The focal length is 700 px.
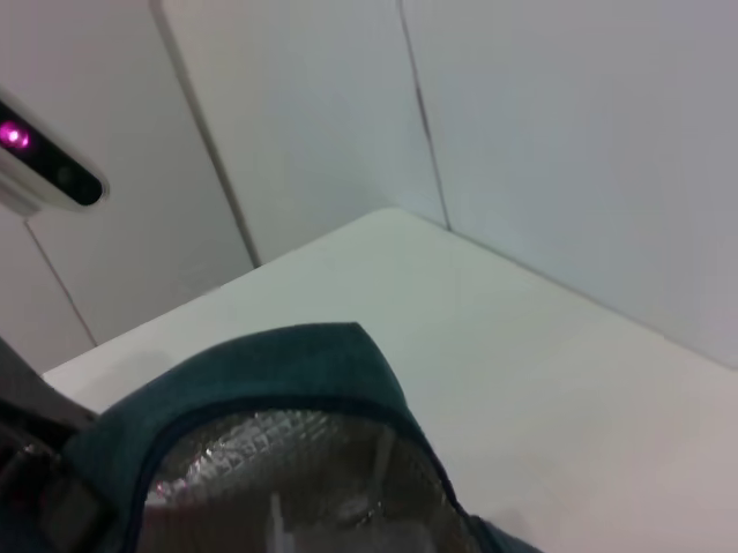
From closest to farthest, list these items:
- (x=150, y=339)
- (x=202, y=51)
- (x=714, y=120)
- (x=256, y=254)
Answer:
(x=714, y=120) → (x=150, y=339) → (x=202, y=51) → (x=256, y=254)

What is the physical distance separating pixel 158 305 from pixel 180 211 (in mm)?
210

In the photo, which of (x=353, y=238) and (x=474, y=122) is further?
(x=353, y=238)

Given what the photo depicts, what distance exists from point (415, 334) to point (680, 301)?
0.669ft

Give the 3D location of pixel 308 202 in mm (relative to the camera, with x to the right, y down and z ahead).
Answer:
(-87, -107, 1015)

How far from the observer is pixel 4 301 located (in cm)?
135.0

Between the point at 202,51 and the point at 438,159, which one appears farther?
the point at 202,51

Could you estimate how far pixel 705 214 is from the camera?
41.5cm

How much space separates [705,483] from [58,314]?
128.6cm

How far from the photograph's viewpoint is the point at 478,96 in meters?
0.53

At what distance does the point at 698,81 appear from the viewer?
14.69 inches

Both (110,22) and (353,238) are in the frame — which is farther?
(110,22)

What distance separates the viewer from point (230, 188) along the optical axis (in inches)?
55.43

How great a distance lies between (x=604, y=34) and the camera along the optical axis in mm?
407

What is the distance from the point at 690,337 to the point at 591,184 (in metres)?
0.12

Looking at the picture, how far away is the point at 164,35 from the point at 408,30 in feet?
2.68

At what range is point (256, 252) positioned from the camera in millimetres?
1470

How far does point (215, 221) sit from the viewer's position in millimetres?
1435

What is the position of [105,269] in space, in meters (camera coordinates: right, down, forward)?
(-0.519, -0.014, 1.393)

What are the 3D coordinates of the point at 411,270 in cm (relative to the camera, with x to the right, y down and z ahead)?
(4.1, -0.6, 66.7)

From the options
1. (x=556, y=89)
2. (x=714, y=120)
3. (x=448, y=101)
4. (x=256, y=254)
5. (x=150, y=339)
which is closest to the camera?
(x=714, y=120)

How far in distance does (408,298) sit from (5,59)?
3.031 feet

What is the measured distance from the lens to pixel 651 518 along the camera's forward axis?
38.1cm
